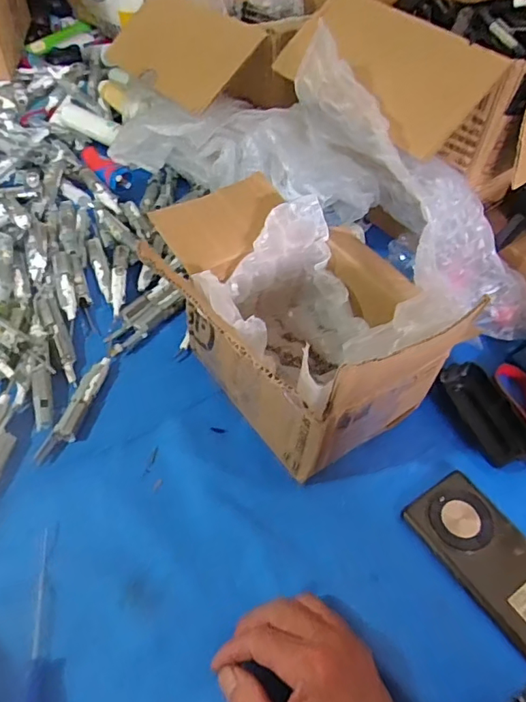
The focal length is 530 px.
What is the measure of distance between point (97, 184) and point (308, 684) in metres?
0.62

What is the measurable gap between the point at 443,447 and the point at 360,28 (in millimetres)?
401

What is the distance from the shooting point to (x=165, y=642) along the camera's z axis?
387mm

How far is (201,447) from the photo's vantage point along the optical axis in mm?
487

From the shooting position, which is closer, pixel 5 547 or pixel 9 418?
pixel 5 547

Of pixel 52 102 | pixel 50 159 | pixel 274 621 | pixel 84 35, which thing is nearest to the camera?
pixel 274 621

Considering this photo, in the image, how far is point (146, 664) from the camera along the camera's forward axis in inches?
14.86

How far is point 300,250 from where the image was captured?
21.87 inches

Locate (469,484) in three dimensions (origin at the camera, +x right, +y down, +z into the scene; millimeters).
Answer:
(184, 119, 473)

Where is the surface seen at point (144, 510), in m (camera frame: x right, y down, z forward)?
(-0.100, 0.134, 0.449)

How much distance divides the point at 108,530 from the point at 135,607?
0.216ft

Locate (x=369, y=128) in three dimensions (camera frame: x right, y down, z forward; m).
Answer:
(0.094, -0.196, 0.470)

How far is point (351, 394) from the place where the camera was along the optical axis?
1.262ft

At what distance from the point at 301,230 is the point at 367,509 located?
27.4cm

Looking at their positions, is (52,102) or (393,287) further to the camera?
(52,102)

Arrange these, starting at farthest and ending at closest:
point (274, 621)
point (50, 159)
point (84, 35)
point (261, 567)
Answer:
point (84, 35) → point (50, 159) → point (261, 567) → point (274, 621)

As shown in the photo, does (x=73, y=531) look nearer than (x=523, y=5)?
Yes

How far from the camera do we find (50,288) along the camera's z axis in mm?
579

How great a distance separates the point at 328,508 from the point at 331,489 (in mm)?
19

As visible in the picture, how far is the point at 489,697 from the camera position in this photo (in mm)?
378

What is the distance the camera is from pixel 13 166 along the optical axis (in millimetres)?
713

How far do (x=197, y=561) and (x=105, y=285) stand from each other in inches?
12.91

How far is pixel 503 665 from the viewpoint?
39.1 cm
